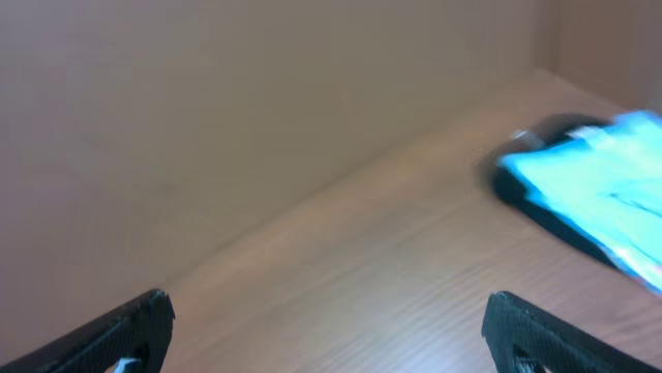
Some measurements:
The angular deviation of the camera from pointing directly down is 44 degrees.
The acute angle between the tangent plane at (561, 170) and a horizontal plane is 4 degrees.
